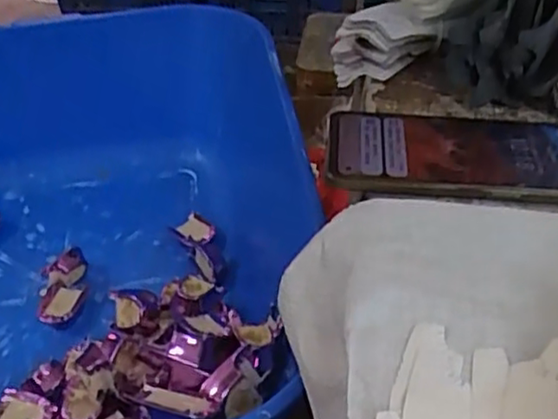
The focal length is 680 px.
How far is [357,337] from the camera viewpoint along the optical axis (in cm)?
33.8

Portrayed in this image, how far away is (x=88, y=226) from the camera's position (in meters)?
0.787

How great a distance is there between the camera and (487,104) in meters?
0.507

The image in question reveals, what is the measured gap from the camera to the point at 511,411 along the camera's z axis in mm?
296

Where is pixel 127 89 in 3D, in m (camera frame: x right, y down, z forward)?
(-0.187, -0.149, 0.846)

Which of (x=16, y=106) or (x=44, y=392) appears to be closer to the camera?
(x=44, y=392)

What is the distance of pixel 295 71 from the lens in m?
1.284

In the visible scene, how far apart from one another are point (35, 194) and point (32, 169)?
0.103 ft

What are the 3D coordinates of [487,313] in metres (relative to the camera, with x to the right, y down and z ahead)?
(0.108, 0.054, 0.349)

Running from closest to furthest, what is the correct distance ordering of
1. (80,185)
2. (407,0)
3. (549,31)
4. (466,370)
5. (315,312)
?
(466,370) < (315,312) < (549,31) < (407,0) < (80,185)

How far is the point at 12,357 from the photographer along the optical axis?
65.7cm

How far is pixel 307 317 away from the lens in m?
0.382

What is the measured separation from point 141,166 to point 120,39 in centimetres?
15.6

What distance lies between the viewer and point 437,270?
37.1 centimetres

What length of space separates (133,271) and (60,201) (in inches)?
5.71

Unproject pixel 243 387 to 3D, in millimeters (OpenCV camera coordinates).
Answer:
(-23, 118, 451)

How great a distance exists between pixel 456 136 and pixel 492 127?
3.4cm

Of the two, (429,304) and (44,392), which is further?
(44,392)

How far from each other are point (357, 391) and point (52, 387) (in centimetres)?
35.8

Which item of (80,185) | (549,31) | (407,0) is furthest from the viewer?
(80,185)

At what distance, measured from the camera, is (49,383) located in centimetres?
58.3

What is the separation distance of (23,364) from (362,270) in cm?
41.5
